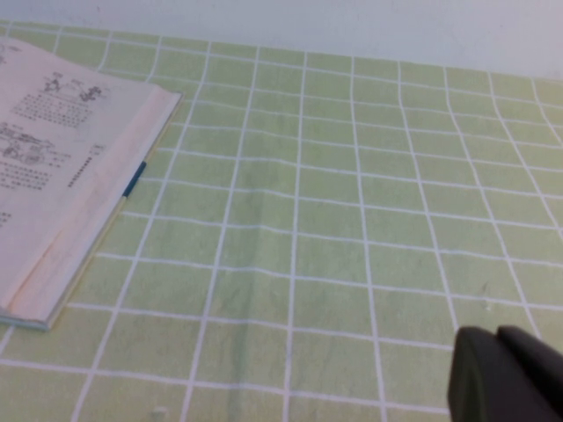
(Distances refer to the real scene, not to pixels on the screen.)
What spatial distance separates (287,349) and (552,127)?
0.379m

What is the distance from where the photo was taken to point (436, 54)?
572 millimetres

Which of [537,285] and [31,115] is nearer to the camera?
[537,285]

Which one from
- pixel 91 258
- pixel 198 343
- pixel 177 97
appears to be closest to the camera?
pixel 198 343

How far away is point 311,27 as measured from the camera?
0.550m

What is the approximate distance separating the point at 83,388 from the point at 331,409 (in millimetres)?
120

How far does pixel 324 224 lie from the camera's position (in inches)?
14.46

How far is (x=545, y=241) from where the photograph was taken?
383mm

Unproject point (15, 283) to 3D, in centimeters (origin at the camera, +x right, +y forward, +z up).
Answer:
(-14.1, 28.8, -3.2)

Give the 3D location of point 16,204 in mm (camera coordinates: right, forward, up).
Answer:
(-162, 332, 11)

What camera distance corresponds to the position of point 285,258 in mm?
337

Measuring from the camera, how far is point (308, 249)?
34.6cm

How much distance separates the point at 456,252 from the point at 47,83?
1.134 feet

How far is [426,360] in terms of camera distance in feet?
0.960

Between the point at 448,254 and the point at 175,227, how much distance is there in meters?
0.182

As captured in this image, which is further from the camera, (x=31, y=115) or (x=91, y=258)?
(x=31, y=115)

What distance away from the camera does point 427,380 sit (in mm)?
284

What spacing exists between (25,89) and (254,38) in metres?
0.235

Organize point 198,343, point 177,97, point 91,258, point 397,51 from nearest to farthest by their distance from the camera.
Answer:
point 198,343
point 91,258
point 177,97
point 397,51

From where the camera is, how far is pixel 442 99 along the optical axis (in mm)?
530

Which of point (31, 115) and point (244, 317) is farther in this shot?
point (31, 115)

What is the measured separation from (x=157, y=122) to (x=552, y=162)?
1.116 ft

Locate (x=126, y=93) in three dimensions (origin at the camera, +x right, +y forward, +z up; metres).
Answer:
(-0.130, 0.455, 0.110)
